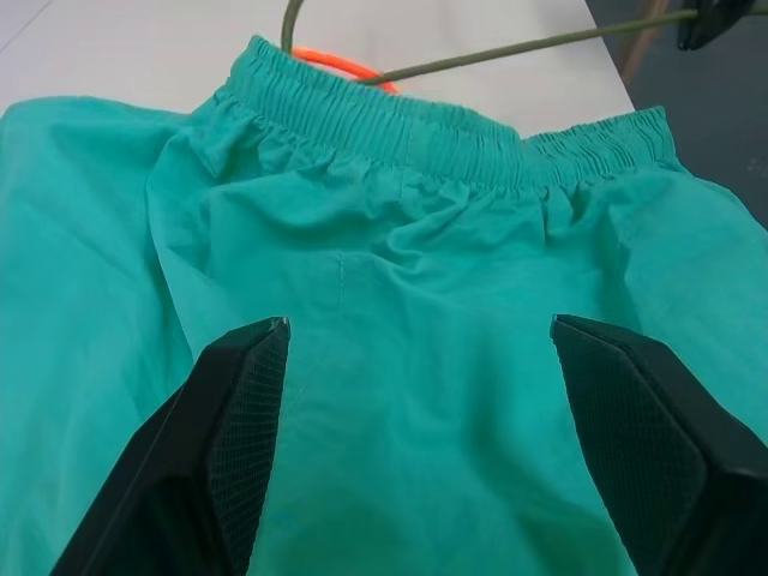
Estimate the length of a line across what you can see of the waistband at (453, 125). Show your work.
True span ≈ 17.1 cm
Edges: (226, 86), (655, 161)
Apparent span = √((655 − 226)² + (161 − 86)²) = 436 px
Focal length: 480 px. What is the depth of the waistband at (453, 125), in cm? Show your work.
Depth = focal length × true span / apparent span = 480 × 17.1 / 436 = 18.8 cm
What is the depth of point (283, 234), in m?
0.166
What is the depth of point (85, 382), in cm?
12.8
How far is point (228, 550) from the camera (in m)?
0.066
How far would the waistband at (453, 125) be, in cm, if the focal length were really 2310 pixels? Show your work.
Depth = focal length × true span / apparent span = 2310 × 17.1 / 436 = 90.6 cm
